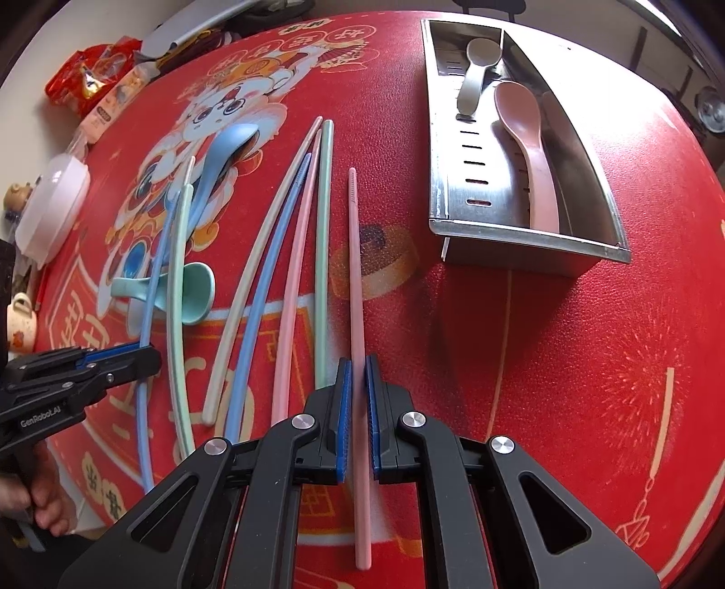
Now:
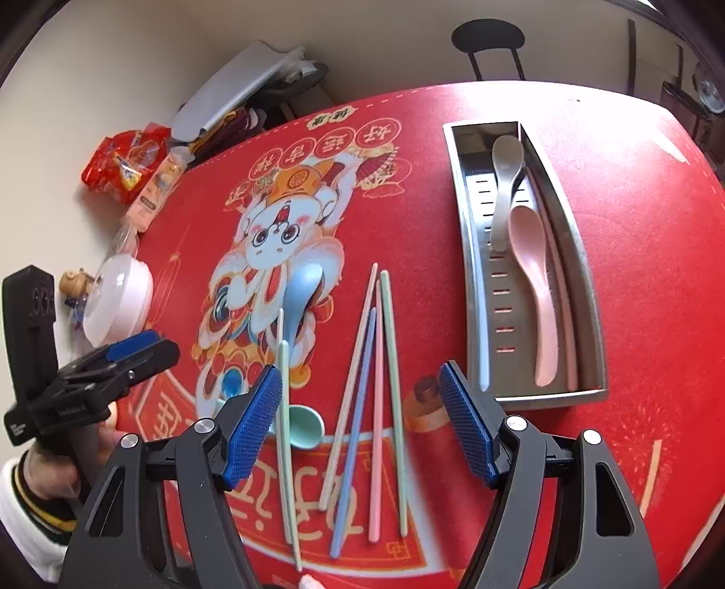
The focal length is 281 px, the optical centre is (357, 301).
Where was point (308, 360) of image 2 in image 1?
[219, 216]
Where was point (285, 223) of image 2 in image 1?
[231, 100]
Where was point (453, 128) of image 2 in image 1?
[431, 21]
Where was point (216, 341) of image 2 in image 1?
[131, 218]
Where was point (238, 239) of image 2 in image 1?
[180, 121]
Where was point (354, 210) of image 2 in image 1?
[308, 82]
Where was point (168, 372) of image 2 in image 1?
[81, 264]
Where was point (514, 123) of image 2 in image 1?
[498, 30]
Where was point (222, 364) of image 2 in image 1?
[130, 241]
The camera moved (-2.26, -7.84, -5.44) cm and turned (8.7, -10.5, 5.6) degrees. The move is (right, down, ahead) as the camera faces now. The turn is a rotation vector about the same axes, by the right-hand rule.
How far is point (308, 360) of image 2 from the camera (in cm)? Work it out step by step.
In image 1: (219, 216)
Lens distortion: too large to triangulate
Depth by eye ≈ 25.3 cm
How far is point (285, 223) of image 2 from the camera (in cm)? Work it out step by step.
In image 1: (231, 100)
Lens distortion: too large to triangulate
Depth by eye ≈ 34.8 cm
